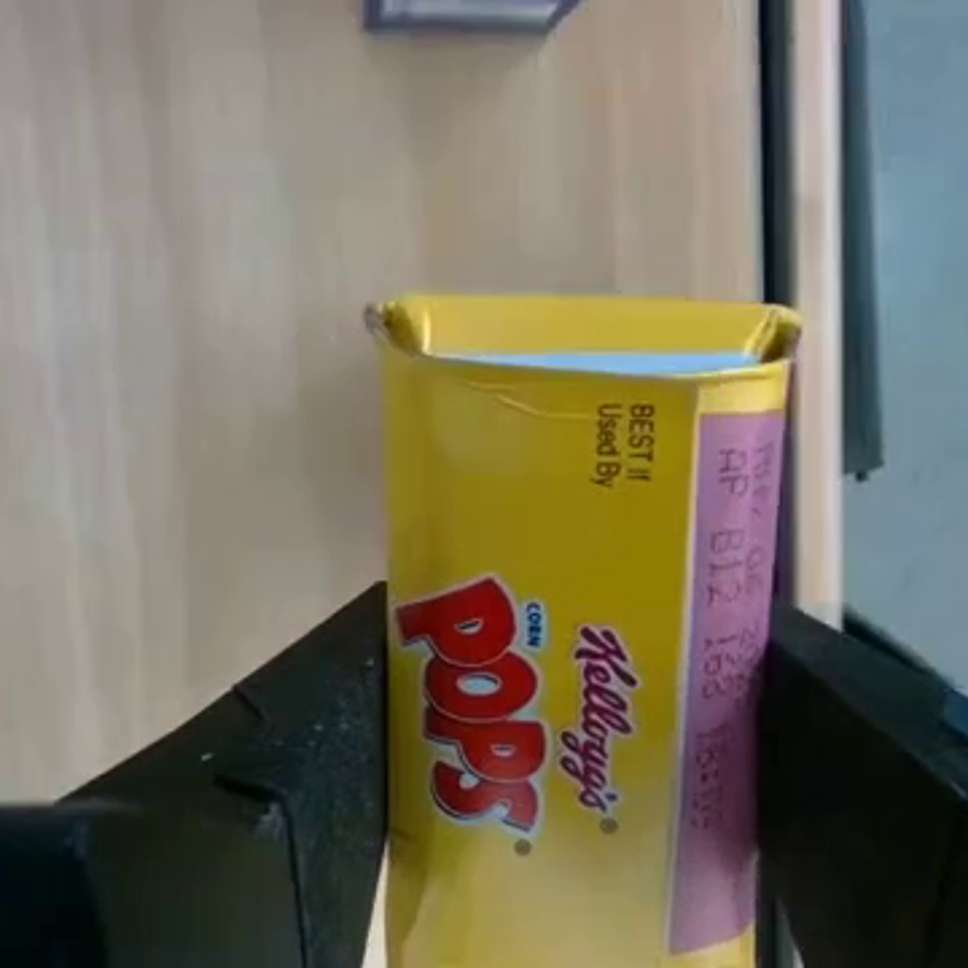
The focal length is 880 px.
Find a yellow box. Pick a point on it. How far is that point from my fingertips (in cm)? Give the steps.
Where the fingertips would meet: at (586, 627), depth ≈ 10.9 cm
Yellow box: at (584, 412), depth ≈ 7.6 cm
Forward = object depth - fingertip depth = 7.6 - 10.9 = -3.3 cm
Right of the fingertips ≈ -0.3 cm
Down from the fingertips ≈ -2.4 cm
Straight-line distance = sqrt(forward^2 + right^2 + down^2) = sqrt((-3.3)^2 + (-0.3)^2 + (-2.4)^2) = 4.1 cm
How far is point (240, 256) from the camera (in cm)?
19.0
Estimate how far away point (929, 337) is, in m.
1.144
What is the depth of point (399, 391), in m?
0.082
